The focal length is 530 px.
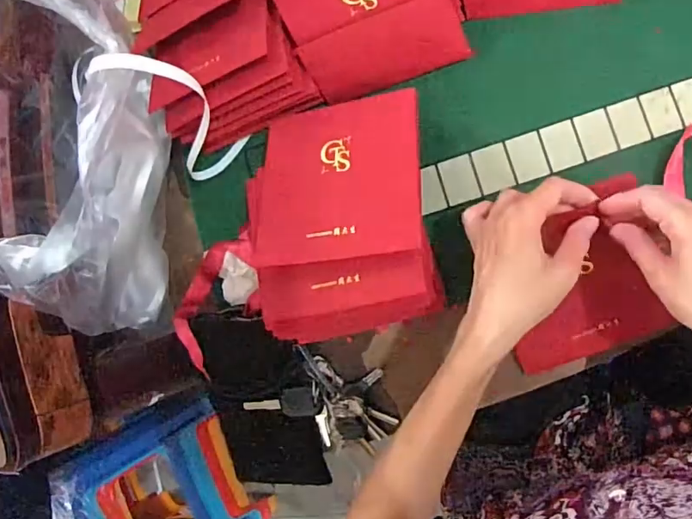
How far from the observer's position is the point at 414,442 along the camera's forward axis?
14.57 inches

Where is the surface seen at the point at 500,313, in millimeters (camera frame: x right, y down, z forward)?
(99, 37, 335)

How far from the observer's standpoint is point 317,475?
0.531 meters

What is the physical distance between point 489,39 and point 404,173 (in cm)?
14.7

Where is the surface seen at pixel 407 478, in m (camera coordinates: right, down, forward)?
(0.037, 0.165, 0.372)

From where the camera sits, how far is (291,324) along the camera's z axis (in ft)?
1.449

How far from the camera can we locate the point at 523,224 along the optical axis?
1.107 feet

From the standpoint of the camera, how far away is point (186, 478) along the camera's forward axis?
93.3 cm

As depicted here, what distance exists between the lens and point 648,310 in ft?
1.284

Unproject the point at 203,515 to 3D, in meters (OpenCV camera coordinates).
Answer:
(-0.305, 0.509, 0.944)

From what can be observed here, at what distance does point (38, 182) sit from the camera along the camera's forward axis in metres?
0.440

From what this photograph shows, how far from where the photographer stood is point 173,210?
56.8 centimetres

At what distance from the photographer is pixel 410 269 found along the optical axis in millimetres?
397
